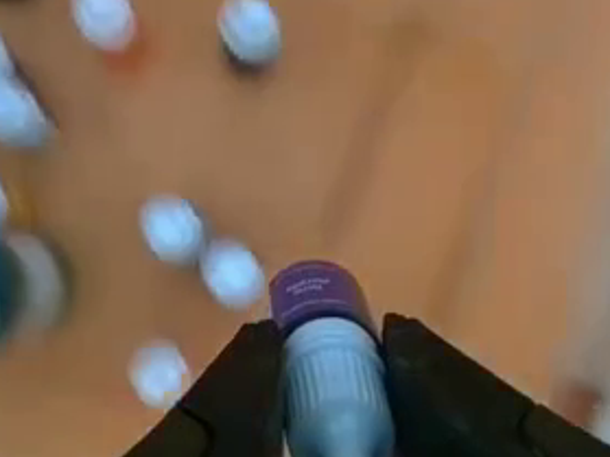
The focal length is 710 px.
depth of the surface at (302, 455)
[centimeters] Format: JSON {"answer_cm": 9.0}
Locate a tiny food coloring bottle with one point. Format: JSON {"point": [313, 291]}
